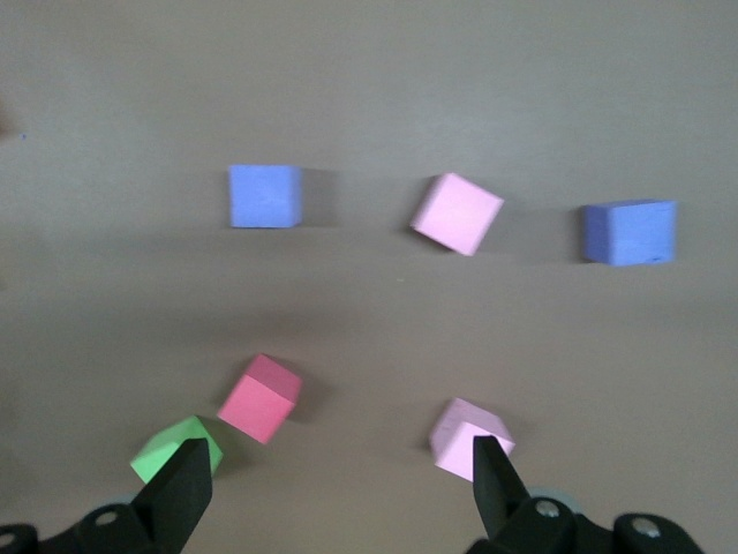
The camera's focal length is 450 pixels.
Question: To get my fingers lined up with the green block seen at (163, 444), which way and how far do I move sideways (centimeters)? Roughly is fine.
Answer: Seen from the wrist camera, the green block seen at (163, 444) is offset from the fingertips by 22 centimeters left.

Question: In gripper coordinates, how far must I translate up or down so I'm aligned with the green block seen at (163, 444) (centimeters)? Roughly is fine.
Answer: In gripper coordinates, the vertical correction needed to align with the green block seen at (163, 444) is 16 centimeters down.

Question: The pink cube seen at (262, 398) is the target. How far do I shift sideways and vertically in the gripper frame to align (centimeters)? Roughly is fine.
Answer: To line the gripper up with the pink cube seen at (262, 398) in its own frame, it should move 10 centimeters left and 10 centimeters down.

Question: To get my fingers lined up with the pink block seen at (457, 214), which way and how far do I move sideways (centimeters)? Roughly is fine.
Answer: Seen from the wrist camera, the pink block seen at (457, 214) is offset from the fingertips by 10 centimeters right.

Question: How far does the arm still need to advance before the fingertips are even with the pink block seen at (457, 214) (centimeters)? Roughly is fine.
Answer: Looking down the gripper's axis, the fingertips are behind the pink block seen at (457, 214) by 28 centimeters.

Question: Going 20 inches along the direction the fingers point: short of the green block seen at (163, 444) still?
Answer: Nope

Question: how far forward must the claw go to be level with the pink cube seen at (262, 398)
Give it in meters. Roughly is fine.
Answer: Ignoring sideways offset, the pink cube seen at (262, 398) is ahead of the fingertips along the tool axis by 0.30 meters.

